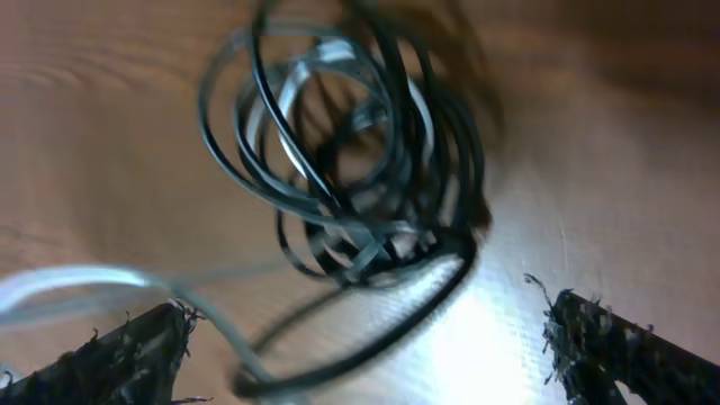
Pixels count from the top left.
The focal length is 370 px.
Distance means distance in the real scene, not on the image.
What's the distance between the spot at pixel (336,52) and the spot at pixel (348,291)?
About 5.6in.
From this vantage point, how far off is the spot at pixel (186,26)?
About 10.4in.
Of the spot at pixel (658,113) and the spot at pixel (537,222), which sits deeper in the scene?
The spot at pixel (537,222).
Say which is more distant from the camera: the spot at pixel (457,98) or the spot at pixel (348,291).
The spot at pixel (348,291).
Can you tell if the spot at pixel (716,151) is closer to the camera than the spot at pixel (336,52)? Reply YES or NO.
YES.
